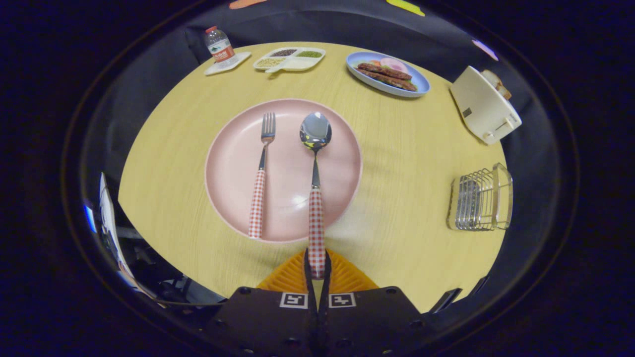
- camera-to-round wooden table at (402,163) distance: 21.9 centimeters
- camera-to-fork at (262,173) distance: 18.2 centimeters
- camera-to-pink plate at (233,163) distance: 19.7 centimeters
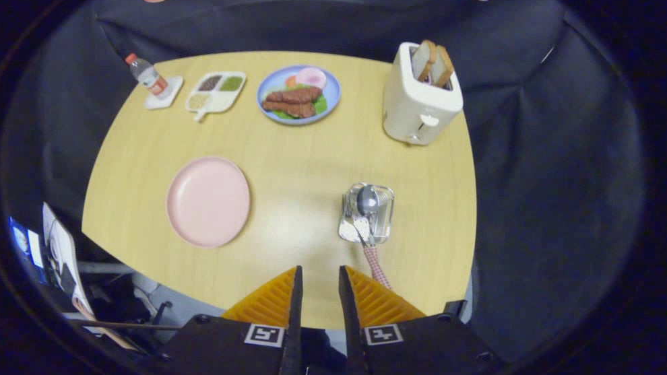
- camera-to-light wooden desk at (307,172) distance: 44.4 centimeters
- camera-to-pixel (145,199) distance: 38.4 centimeters
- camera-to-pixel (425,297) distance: 37.6 centimeters
